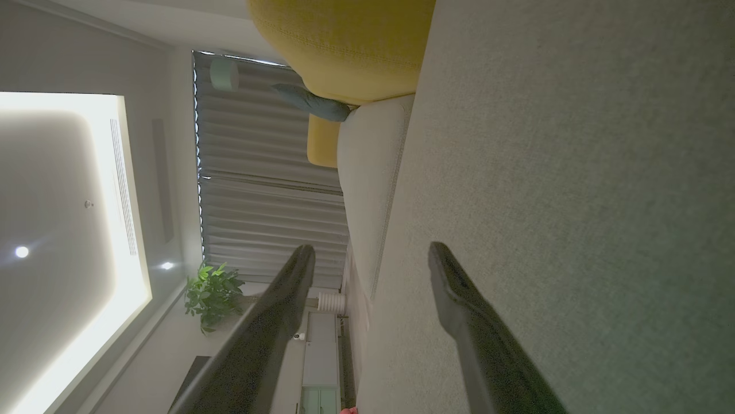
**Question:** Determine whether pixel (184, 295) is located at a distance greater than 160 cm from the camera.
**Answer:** Yes.

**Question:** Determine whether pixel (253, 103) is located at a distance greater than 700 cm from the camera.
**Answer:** No.

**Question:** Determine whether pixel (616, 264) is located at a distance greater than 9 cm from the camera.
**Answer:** Yes.

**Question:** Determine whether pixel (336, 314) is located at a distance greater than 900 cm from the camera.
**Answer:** No.

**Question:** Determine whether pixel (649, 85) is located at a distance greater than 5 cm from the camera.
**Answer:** Yes.

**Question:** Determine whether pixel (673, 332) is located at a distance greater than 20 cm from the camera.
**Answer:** No.

